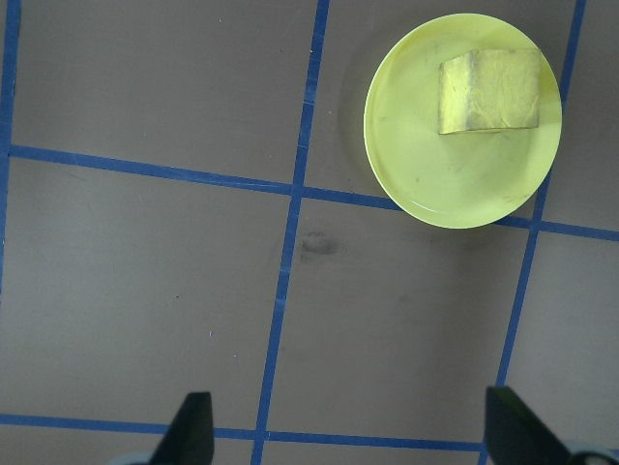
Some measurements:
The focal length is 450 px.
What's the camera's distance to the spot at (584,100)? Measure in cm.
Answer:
About 42.4 cm.
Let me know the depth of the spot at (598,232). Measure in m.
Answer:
0.448 m.
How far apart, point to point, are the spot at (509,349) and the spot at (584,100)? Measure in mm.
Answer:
I get 254 mm.
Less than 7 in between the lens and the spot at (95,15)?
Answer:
no
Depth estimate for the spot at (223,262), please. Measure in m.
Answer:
0.402 m.
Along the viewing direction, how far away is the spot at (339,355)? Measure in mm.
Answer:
Depth: 432 mm.
